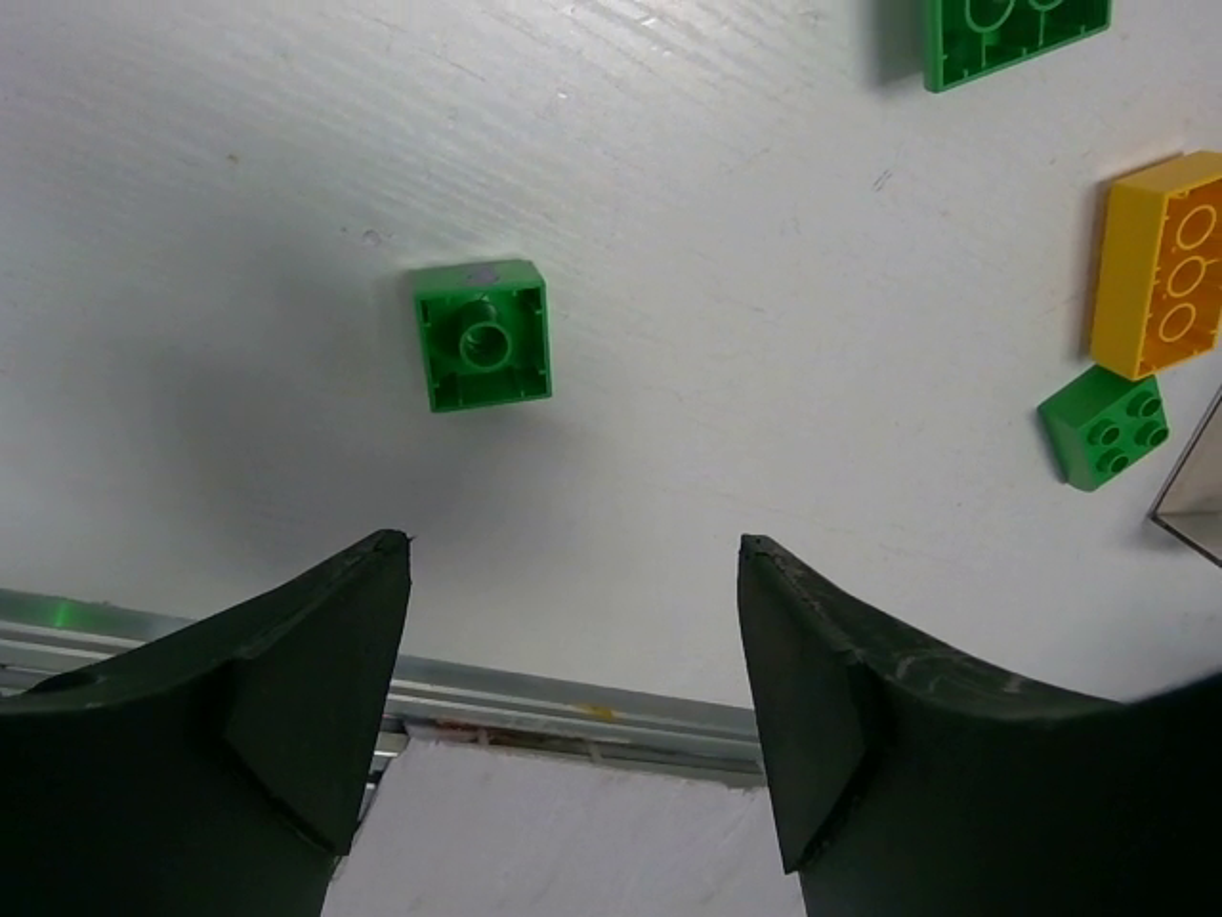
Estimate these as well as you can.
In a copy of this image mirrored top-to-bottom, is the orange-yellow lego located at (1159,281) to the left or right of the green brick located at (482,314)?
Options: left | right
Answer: right
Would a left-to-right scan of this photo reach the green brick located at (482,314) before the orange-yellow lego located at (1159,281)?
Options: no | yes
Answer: yes
